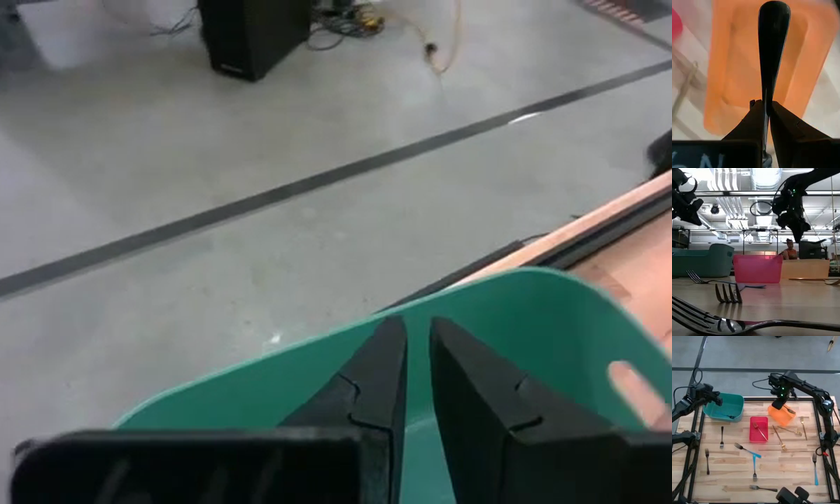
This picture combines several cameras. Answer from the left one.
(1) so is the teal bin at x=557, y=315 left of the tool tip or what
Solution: No
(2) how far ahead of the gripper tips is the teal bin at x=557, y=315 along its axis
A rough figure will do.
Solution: Approximately 14 cm.
